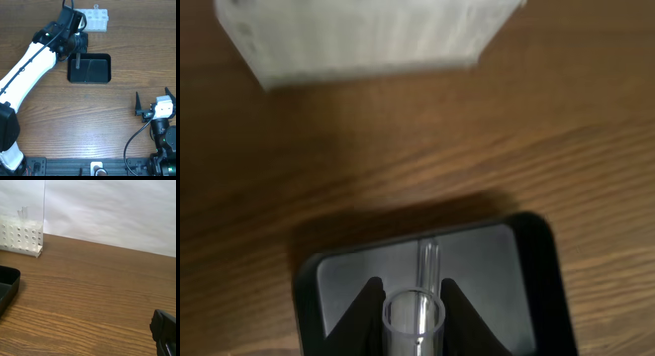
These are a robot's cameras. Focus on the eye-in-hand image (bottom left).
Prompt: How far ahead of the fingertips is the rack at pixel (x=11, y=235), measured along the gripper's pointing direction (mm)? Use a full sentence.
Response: The approach-axis offset between the TCP and the rack at pixel (x=11, y=235) is 382 millimeters.

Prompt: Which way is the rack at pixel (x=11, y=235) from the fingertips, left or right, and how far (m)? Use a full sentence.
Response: The sideways correction needed to align the end effector with the rack at pixel (x=11, y=235) is 0.190 meters left.

